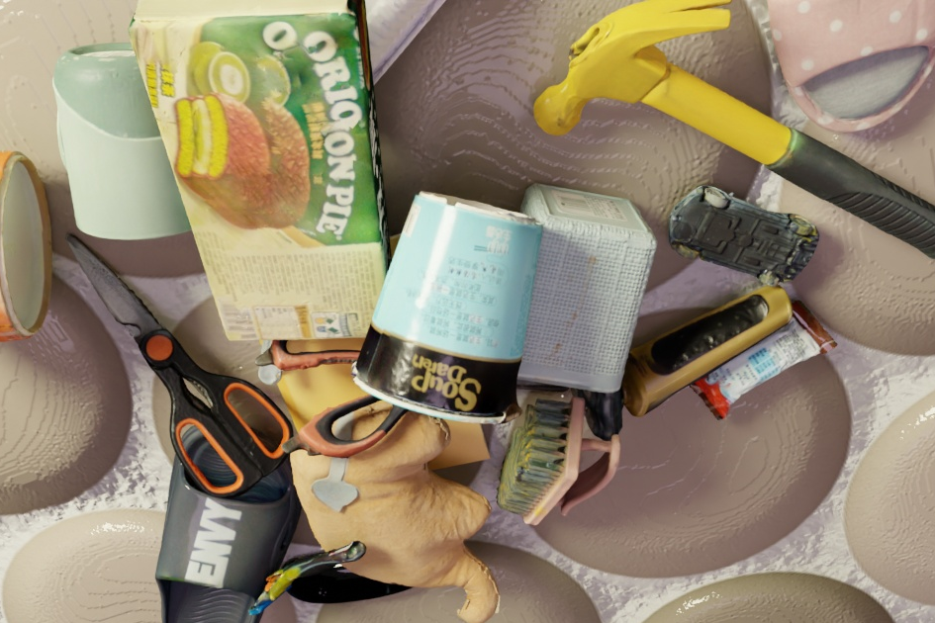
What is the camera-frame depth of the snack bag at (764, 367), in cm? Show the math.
Edges: (709, 410), (818, 320)
True size across the line of sight ~ 10.5 cm
Size in pixels = sqrt((818 - 709)**2 + (410 - 320)**2) = 141 px
Focal length ~ 910 px
Distance from the camera = focal length * true size / size in pixels = 910 * 10.5 / 141 = 67.8 cm
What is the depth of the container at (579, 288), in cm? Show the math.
Edges: (587, 191), (587, 391)
True size across the line of sight ~ 13.5 cm
Size in pixels = 391 - 191 = 200 px
Distance from the camera = focal length * true size / size in pixels = 910 * 13.5 / 200 = 61.4 cm
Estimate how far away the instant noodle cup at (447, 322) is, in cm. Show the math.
Edges: (477, 202), (423, 415)
True size across the line of sight ~ 13.3 cm
Size in pixels = sqrt((477 - 423)**2 + (415 - 202)**2) = 220 px
Distance from the camera = focal length * true size / size in pixels = 910 * 13.3 / 220 = 55.0 cm
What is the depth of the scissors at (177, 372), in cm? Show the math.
Edges: (66, 240), (285, 459)
True size across the line of sight ~ 22.9 cm
Size in pixels = sqrt((285 - 66)**2 + (459 - 240)**2) = 310 px
Distance from the camera = focal length * true size / size in pixels = 910 * 22.9 / 310 = 67.2 cm
